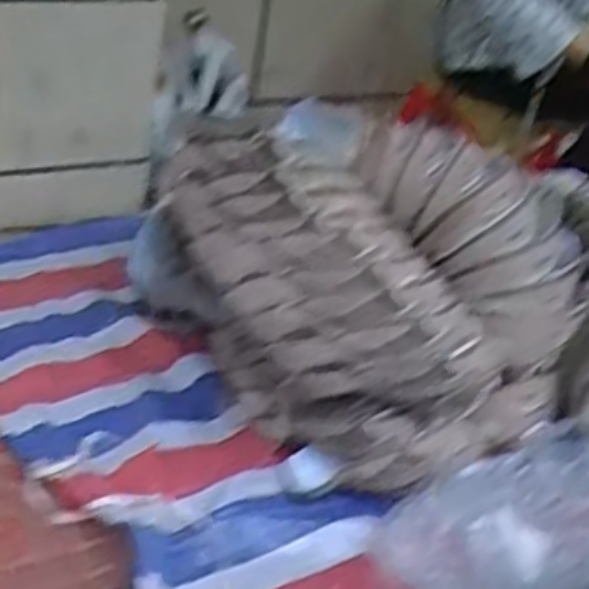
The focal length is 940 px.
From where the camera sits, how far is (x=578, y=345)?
4.010 ft

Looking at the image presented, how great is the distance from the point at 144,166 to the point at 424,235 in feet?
1.936

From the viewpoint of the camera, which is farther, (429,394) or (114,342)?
(114,342)

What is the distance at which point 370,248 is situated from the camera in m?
1.096

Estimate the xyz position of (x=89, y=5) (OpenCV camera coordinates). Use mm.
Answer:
(-295, -415, 1314)

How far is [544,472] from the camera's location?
1132 mm

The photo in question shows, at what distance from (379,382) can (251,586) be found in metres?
0.271

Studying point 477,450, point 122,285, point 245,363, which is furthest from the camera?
point 122,285

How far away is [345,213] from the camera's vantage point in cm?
111.7

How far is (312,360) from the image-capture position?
43.08 inches

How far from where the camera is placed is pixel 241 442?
4.137 ft

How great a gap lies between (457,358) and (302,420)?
0.227 meters

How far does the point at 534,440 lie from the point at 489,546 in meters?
0.192

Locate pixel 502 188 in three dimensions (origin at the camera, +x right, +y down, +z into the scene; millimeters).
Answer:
(263, -135, 1197)

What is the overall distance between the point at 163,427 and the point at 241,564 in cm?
23.4

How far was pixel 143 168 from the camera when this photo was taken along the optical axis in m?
1.599

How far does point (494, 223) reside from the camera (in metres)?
1.201

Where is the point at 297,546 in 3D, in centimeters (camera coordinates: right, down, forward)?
(0.2, 29.5, 113.6)

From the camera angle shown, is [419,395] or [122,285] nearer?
[419,395]

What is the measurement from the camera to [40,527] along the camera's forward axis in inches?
43.33

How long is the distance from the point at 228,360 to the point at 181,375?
0.251 ft

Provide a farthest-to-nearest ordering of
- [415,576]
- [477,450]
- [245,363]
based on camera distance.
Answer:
[245,363] → [477,450] → [415,576]

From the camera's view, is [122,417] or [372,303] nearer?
[372,303]
